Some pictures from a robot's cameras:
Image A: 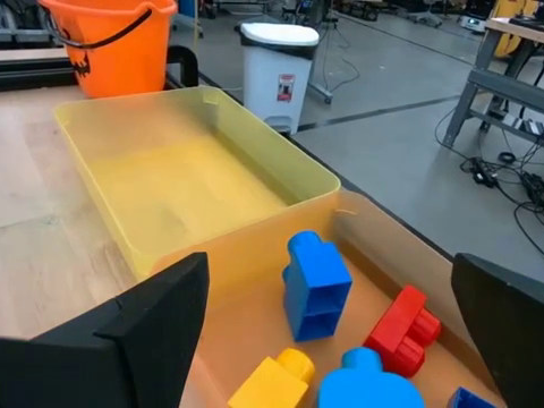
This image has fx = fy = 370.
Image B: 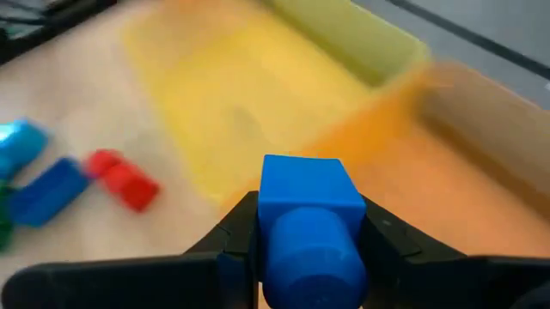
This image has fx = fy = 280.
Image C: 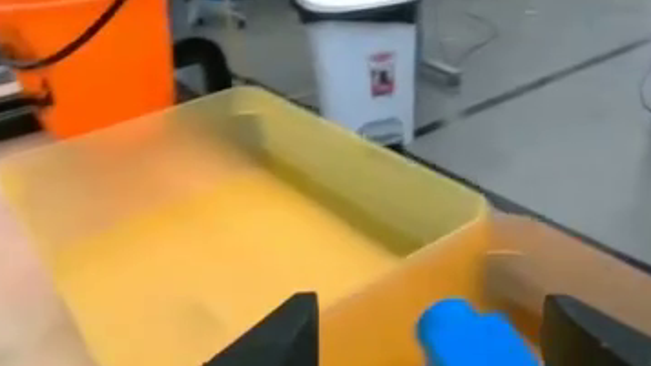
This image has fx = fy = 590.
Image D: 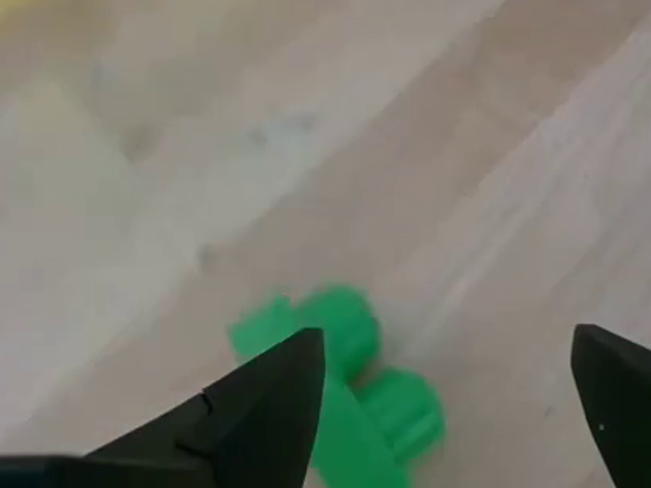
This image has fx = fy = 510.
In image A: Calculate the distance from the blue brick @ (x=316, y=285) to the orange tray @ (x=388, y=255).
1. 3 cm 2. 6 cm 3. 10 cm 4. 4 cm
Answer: 3
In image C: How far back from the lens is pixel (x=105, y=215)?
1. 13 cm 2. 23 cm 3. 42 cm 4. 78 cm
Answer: 3
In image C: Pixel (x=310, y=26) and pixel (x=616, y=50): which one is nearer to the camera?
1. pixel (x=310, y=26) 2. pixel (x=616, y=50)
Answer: 1
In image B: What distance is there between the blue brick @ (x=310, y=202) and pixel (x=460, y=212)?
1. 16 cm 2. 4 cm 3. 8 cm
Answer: 1
